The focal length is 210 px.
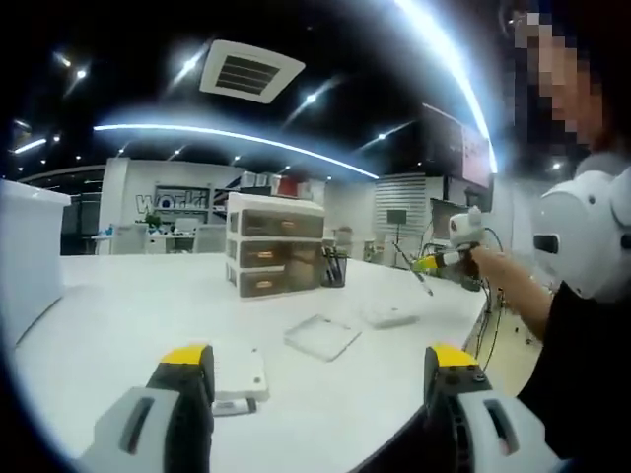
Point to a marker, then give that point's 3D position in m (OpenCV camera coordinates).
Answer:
(235, 405), at (-0.079, 0.146, 0.143)

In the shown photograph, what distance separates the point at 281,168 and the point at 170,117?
137.63 inches

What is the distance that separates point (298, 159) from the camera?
4.770 meters

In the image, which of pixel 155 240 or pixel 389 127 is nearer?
pixel 155 240

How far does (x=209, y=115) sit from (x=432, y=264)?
3712mm

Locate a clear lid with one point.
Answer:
(322, 336)

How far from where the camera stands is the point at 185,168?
4.209 metres

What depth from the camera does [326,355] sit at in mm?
261

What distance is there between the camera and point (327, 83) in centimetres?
196.6

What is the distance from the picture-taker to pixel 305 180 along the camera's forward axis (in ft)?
18.925

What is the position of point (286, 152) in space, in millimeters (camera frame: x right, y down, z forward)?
(-764, -2282, 4409)

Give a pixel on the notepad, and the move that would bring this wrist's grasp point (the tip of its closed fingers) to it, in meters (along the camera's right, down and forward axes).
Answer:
[240,374], offset (-0.083, 0.085, 0.060)

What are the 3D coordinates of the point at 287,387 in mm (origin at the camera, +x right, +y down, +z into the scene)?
(-36, 154, 195)

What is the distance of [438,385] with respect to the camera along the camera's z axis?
63 mm

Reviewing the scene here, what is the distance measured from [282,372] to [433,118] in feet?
3.724

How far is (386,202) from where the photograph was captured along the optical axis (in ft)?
16.591

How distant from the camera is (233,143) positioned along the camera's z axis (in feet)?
12.456

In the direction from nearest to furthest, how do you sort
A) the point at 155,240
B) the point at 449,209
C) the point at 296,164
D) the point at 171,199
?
the point at 449,209
the point at 155,240
the point at 171,199
the point at 296,164

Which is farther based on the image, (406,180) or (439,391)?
(406,180)

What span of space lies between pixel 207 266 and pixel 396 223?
4805 millimetres
